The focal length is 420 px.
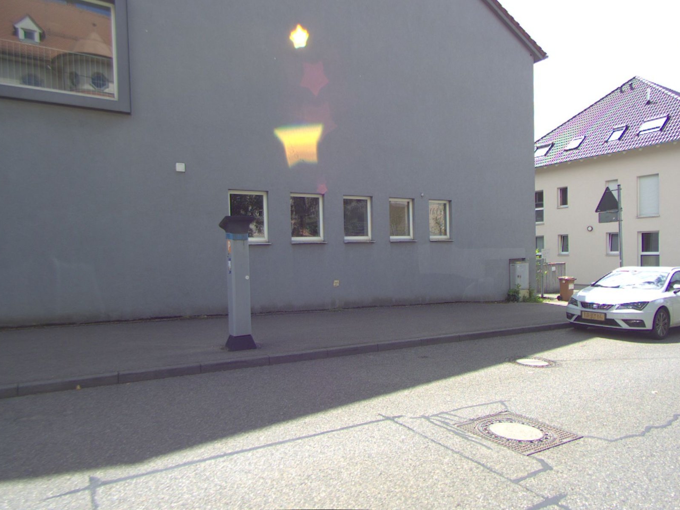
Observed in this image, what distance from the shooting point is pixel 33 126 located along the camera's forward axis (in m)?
7.68

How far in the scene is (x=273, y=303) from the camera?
10321 mm

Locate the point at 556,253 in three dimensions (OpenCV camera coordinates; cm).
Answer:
(1389, -12, 2736)

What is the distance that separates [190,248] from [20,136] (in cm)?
365

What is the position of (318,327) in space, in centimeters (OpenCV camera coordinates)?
(-40, 132, 786)

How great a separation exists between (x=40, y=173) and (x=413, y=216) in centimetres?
943

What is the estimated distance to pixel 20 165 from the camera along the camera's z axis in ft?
24.9

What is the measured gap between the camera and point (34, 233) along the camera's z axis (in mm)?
7706

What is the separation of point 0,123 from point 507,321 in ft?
35.1

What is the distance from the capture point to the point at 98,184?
827 cm

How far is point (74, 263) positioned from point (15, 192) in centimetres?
158

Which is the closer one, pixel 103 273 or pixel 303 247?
pixel 103 273

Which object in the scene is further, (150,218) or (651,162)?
(651,162)

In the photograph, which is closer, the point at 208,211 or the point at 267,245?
the point at 208,211

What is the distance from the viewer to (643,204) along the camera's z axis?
23.4 m

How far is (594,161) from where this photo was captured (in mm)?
25249

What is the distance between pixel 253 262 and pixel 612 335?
774 cm

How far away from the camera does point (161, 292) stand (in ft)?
29.3

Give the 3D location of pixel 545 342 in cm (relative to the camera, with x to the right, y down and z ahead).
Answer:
(367, 150, 759)

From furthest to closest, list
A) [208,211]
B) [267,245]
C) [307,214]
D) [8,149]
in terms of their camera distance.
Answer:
[307,214] > [267,245] > [208,211] > [8,149]

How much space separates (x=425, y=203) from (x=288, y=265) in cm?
506

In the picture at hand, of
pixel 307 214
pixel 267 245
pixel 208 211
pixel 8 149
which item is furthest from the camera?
pixel 307 214

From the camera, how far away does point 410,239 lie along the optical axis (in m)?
12.8
